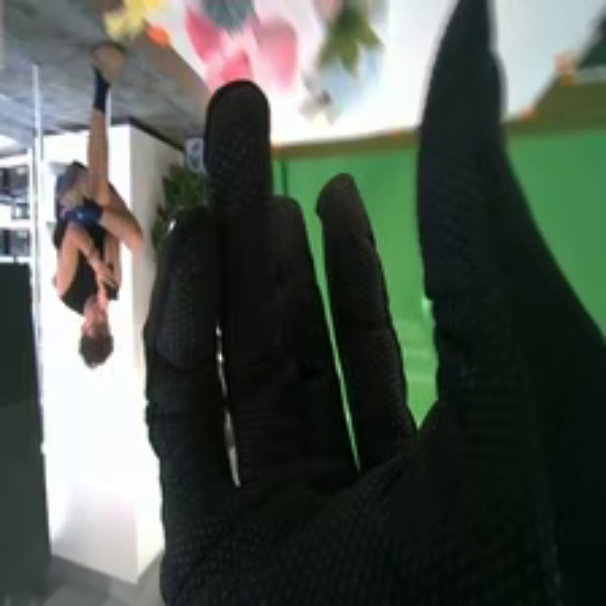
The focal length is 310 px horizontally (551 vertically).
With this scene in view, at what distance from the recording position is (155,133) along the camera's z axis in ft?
9.45

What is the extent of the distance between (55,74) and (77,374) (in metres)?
1.44

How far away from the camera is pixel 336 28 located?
19.9cm

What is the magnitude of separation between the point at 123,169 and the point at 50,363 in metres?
1.21

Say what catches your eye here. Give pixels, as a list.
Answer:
- yellow flower (131, 20)

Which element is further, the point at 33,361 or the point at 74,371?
the point at 74,371

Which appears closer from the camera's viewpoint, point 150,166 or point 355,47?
point 355,47

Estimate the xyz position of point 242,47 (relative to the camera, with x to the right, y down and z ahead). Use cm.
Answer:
(-4.7, -10.5, 22.4)

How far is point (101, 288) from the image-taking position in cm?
227.0

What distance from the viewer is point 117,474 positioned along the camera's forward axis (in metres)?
2.67

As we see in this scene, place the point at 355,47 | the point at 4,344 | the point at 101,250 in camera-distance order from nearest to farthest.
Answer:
1. the point at 355,47
2. the point at 4,344
3. the point at 101,250

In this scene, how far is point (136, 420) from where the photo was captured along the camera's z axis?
8.745ft

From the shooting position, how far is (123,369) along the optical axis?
8.789ft

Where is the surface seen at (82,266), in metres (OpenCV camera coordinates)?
(-1.693, -0.147, 2.296)

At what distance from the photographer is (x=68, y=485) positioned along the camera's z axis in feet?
8.95

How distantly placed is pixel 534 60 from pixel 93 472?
335.3 centimetres

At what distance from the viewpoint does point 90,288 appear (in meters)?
2.33

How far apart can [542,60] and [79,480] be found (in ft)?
11.38
